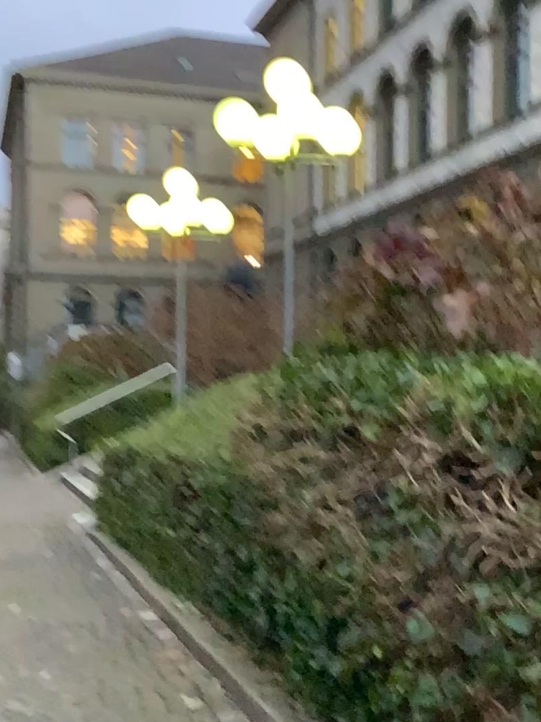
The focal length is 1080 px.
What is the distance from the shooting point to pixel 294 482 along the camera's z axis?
480 centimetres

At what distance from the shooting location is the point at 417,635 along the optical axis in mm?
3258

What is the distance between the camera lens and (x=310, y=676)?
4.28 metres

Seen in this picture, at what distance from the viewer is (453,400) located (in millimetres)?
3461

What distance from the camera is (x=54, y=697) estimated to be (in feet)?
16.2

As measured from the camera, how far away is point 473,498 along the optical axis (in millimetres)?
3208
